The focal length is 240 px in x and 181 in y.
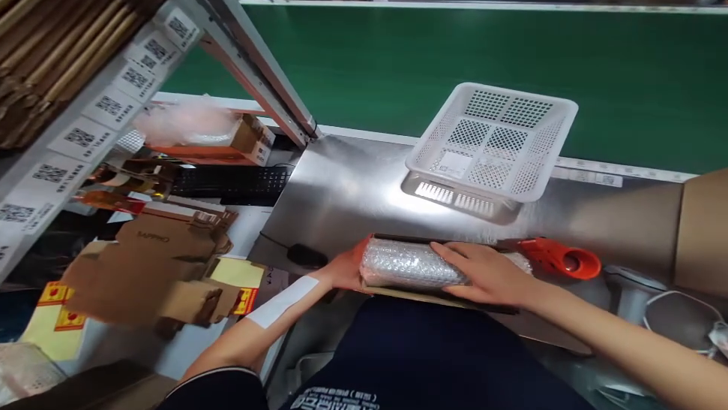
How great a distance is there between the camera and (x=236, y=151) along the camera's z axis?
2.327ft

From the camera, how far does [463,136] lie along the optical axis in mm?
700

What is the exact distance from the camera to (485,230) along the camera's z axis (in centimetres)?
61.0

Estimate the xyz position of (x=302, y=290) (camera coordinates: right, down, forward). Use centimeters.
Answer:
(-10.8, 20.1, 42.3)

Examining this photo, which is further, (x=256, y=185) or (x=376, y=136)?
(x=256, y=185)

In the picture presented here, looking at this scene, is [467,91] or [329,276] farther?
[467,91]

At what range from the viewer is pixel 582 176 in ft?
2.01

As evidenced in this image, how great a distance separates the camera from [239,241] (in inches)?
30.16

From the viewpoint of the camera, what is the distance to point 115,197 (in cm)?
76.8

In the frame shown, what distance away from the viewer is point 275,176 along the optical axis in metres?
0.79

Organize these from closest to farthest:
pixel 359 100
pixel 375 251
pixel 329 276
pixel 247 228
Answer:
pixel 375 251 → pixel 329 276 → pixel 247 228 → pixel 359 100

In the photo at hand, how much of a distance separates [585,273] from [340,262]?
1.739 ft

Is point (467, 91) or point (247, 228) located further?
point (247, 228)

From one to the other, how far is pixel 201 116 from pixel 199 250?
485 millimetres

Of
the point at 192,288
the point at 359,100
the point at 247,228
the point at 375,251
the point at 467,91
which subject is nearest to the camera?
the point at 375,251

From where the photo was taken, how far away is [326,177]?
759 mm

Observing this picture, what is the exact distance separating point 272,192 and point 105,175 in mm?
482

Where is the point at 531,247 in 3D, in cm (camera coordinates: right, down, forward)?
(38.6, 12.9, 53.5)

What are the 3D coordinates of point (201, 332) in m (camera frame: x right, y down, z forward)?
(-0.456, 0.475, 0.676)

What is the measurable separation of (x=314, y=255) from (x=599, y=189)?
781 millimetres

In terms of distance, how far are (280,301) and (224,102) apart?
0.65 metres

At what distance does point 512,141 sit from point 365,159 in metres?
0.43

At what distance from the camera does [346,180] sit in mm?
772
